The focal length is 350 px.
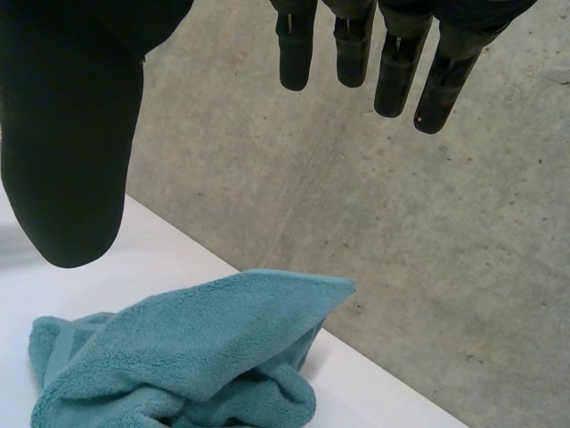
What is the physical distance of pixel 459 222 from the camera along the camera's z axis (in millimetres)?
598

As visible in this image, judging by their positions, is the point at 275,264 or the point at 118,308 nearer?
the point at 118,308

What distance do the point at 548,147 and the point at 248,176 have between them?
20.90 inches

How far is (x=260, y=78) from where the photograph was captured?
733 millimetres

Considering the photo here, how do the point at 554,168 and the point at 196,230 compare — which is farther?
the point at 196,230

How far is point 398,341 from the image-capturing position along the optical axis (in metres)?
0.643

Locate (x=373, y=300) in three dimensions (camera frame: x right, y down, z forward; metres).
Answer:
(0.172, 0.167, 0.658)

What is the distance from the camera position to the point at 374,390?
0.578 m

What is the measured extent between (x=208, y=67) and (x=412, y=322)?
67.4 cm

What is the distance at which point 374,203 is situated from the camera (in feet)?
2.139

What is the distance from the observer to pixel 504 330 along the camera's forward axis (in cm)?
57.7

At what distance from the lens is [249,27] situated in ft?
2.425

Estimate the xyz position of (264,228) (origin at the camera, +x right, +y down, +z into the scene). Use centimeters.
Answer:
(-3.6, 3.7, 74.1)

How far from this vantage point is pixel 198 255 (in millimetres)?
749

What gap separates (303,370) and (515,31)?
2.083 feet

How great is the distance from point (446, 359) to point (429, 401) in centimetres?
8.2

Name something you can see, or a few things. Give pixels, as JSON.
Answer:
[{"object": "towel", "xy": [188, 366]}]
